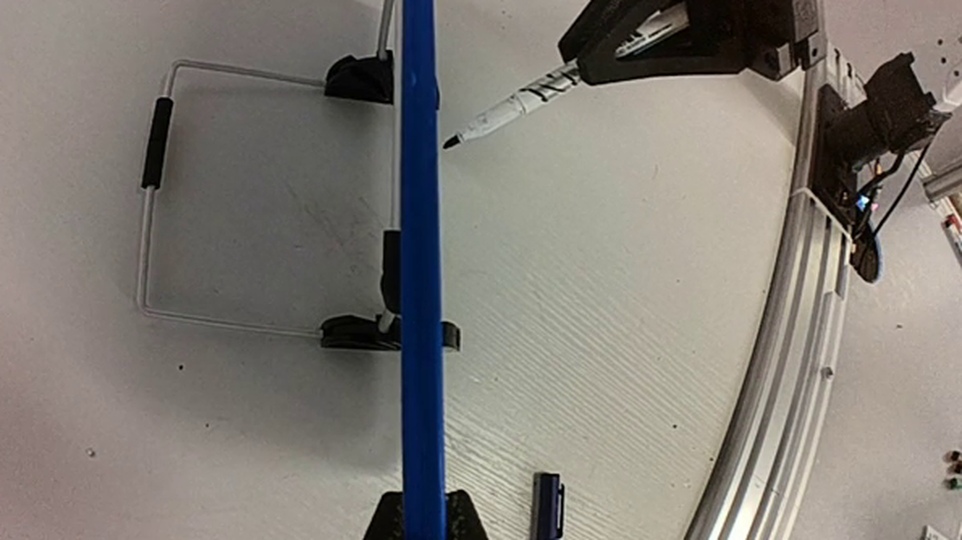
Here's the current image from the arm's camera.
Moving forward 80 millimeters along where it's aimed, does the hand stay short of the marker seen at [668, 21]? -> Yes
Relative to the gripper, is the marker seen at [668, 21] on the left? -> No
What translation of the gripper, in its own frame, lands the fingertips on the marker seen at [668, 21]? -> 102 millimeters right, 77 millimeters up, 169 millimeters forward
